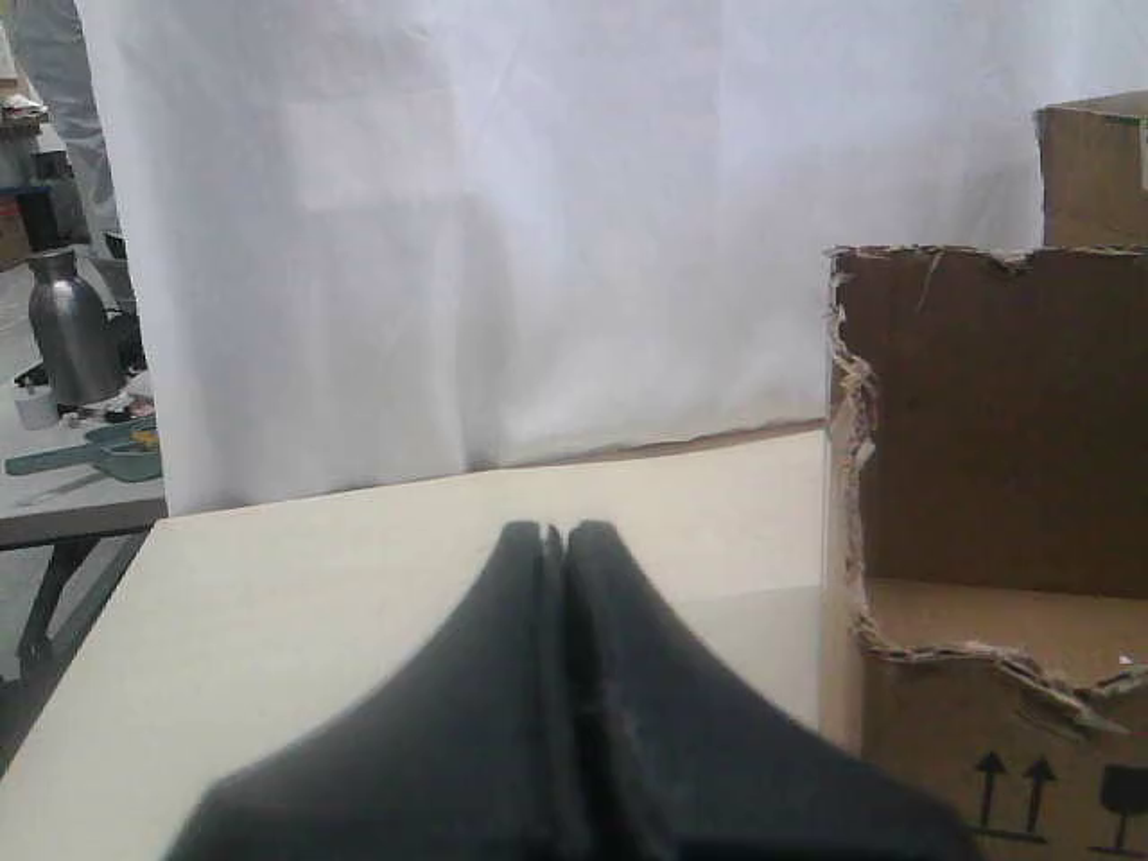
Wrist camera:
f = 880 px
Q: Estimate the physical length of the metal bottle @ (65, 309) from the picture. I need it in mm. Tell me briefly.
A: Measured along its longest side, the metal bottle @ (65, 309) is about 163 mm.
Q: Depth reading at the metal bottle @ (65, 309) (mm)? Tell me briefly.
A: In this image, the depth of the metal bottle @ (65, 309) is roughly 936 mm.
